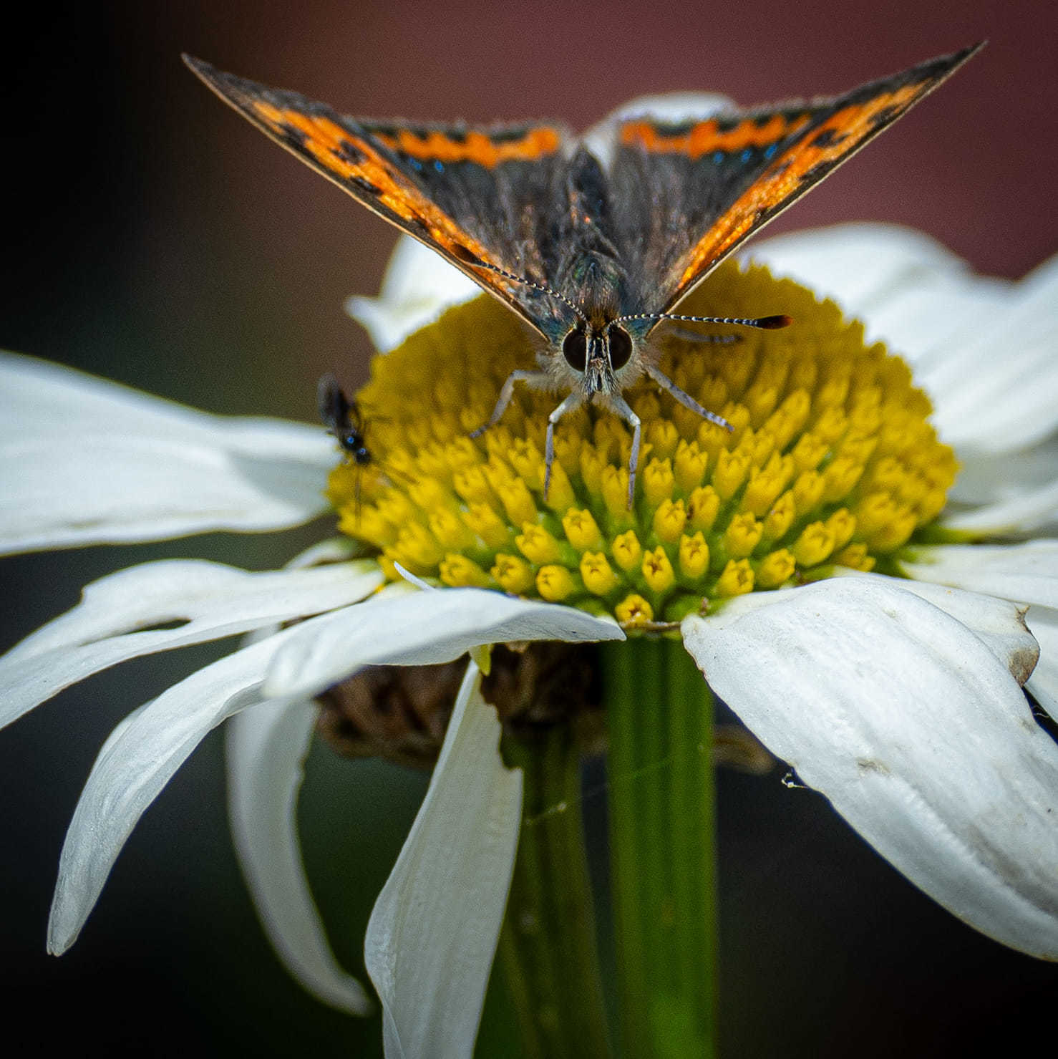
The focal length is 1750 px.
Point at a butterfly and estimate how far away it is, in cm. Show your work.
Location: (585, 215)
Endpoints: (242, 113), (978, 44)
Size in the image = √((978 − 242)² + (113 − 44)²) = 739 px
Real size ≈ 2.4 cm
Depth = focal length × real size ÷ size in the image = 1750 × 2.4 ÷ 739 = 5.7 cm
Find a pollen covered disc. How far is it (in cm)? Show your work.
Location: (693, 473)
Endpoints: (328, 486), (947, 448)
Size in the image = √((947 − 328)² + (486 − 448)²) = 620 px
Real size ≈ 2.0 cm
Depth = focal length × real size ÷ size in the image = 1750 × 2.0 ÷ 620 = 5.6 cm
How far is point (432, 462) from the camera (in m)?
0.057
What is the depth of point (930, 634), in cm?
4.7
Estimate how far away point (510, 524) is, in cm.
5.5
